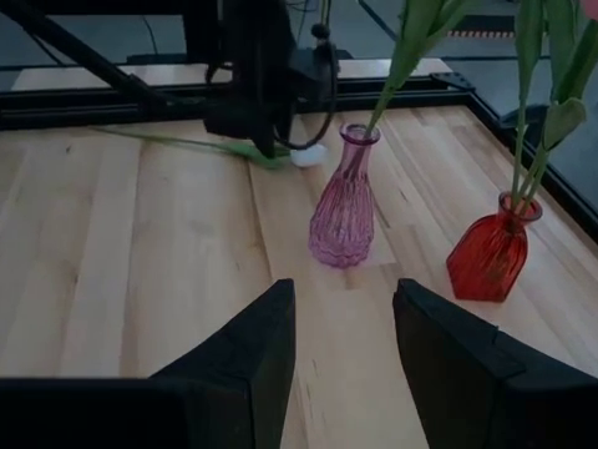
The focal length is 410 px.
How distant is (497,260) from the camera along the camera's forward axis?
1.191 feet

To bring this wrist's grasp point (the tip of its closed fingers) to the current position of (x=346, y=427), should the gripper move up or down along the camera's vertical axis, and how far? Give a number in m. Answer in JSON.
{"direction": "down", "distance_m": 0.135}

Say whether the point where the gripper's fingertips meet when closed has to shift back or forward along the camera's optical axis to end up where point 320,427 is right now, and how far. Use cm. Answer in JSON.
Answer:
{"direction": "forward", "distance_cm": 19.4}

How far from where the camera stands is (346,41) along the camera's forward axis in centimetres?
294.5

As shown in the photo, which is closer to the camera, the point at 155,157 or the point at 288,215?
the point at 288,215

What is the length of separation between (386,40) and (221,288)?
3.08 metres

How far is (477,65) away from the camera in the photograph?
280.2 centimetres

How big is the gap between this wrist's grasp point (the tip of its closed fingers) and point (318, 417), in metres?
0.24

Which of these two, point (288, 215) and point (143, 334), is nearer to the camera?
point (143, 334)

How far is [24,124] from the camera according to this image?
545mm

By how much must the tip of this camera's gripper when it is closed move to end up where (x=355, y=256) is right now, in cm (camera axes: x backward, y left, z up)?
(-29.8, -4.4, -1.3)

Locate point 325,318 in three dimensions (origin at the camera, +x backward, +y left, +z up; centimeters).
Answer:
(-36.9, -2.5, -8.6)

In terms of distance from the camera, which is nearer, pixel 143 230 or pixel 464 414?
pixel 464 414

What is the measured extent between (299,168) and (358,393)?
0.962ft

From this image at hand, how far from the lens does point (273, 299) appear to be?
0.09m

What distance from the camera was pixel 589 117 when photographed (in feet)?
7.83

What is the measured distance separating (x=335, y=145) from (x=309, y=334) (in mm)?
299

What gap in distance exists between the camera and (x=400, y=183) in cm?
51.7

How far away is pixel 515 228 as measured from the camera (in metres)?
0.35

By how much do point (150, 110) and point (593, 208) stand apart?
1.954 ft

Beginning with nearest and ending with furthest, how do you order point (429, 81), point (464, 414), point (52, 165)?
point (464, 414)
point (52, 165)
point (429, 81)

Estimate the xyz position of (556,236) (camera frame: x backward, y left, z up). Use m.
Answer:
(-0.465, -0.304, -0.014)

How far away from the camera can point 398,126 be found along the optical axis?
614 mm

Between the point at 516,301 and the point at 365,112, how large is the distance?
36.4 centimetres

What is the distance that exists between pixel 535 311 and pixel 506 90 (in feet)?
8.58

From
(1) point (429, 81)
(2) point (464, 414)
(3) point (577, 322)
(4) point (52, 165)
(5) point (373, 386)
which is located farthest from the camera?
(1) point (429, 81)

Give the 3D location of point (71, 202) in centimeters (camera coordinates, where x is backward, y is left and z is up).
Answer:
(-45.7, 25.5, 2.4)
